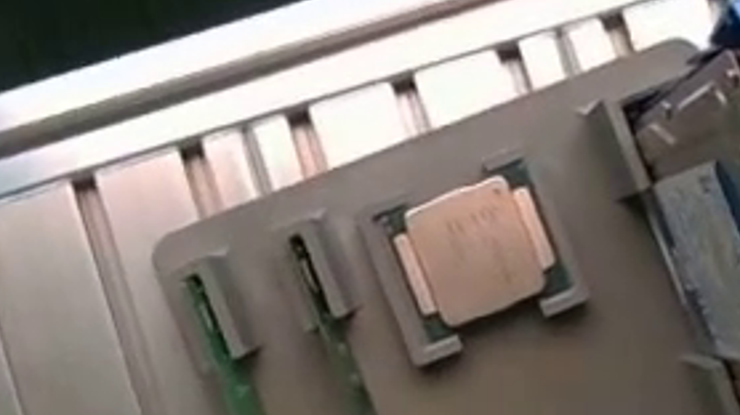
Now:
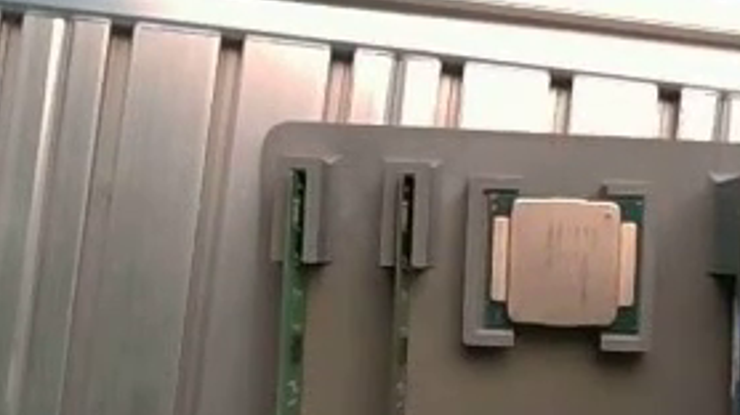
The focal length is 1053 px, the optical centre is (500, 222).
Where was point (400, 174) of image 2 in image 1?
[287, 238]
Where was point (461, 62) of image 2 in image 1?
[304, 108]
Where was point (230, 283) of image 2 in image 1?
[181, 405]
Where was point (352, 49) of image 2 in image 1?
[198, 140]
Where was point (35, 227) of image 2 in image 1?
out of view
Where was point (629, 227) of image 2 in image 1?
[521, 192]
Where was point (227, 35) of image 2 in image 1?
[76, 179]
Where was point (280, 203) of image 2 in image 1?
[188, 314]
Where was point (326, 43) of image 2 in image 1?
[171, 146]
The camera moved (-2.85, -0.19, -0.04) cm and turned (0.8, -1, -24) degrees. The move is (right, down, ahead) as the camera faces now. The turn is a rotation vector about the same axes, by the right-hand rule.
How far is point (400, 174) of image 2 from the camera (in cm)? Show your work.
Same point in image 1: (287, 238)
Lens distortion: small
With the camera's turn undone = (287, 238) rotated by (-0.8, 1, 24) degrees = (314, 168)
Disparity in x = 314 - 400 = -86 px
Pixels from centre = 314 - 500 = -186 px
Depth = (focal length × move right - pixels from centre × move ahead) / disparity = (1053 × (-2.85) - (-186) × (-0.04)) / (-86) = (-3001.05 - 7.44) / (-86) = -3008.49 / (-86) = 35.0 cm
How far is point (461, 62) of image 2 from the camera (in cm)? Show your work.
Same point in image 1: (304, 108)
Lens distortion: small
With the camera's turn undone = (304, 108) rotated by (-0.8, 1, 24) degrees = (383, 57)
Disparity in x = 383 - 461 = -78 px
Pixels from centre = 383 - 500 = -117 px
Depth = (focal length × move right - pixels from centre × move ahead) / disparity = (1053 × (-2.85) - (-117) × (-0.04)) / (-78) = (-3001.05 - 4.68) / (-78) = -3005.73 / (-78) = 38.5 cm
